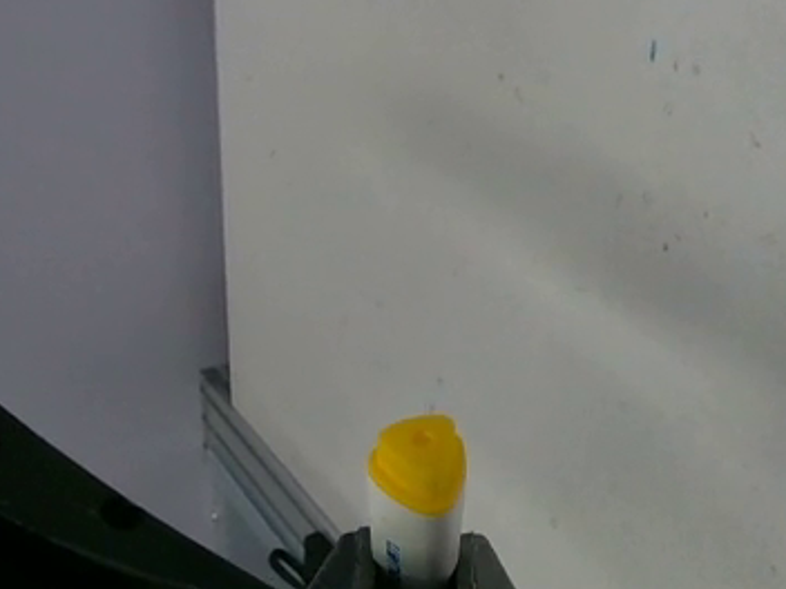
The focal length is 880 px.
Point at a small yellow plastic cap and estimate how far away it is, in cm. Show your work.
Pixel: (420, 458)
Opposite edges: (369, 466), (465, 466)
Apparent size = 465 - 369 = 96 px
True size ~ 1.2 cm
Depth = focal length * true size / apparent size = 880 * 1.2 / 96 = 11.0 cm
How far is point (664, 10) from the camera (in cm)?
27.5
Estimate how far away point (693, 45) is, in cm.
27.0
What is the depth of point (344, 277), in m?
0.498
